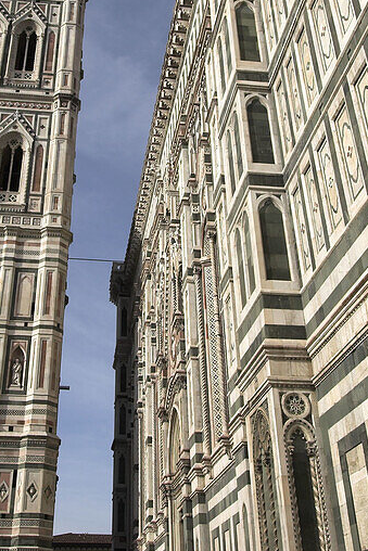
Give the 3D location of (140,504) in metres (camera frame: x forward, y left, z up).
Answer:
(29.89, 1.77, -9.04)

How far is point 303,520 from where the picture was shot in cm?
925

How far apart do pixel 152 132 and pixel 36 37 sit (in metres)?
10.6

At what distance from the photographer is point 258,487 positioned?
10.5 meters

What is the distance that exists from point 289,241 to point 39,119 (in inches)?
919

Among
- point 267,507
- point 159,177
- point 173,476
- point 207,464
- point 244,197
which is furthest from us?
point 159,177

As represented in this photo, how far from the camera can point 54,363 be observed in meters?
28.1

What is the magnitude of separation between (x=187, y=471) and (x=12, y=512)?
31.6ft

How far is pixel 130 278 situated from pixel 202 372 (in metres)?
24.0

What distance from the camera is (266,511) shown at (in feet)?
33.1

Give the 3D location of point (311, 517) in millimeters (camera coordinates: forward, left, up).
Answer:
(9277, -1524, -2914)

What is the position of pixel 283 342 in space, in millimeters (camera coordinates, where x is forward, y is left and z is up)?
(10281, -1367, -897)

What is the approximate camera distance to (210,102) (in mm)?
16978

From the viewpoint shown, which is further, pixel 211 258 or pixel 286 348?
pixel 211 258

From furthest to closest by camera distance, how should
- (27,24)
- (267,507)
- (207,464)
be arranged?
(27,24)
(207,464)
(267,507)

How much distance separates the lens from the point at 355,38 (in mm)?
9031

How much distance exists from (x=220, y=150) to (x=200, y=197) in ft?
11.2

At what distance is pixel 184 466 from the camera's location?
1886cm

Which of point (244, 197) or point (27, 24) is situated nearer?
point (244, 197)

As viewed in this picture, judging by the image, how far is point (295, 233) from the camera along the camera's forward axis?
11.3 m

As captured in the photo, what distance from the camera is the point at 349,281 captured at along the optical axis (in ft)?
29.3

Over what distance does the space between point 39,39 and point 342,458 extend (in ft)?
98.2

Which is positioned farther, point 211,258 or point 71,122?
point 71,122
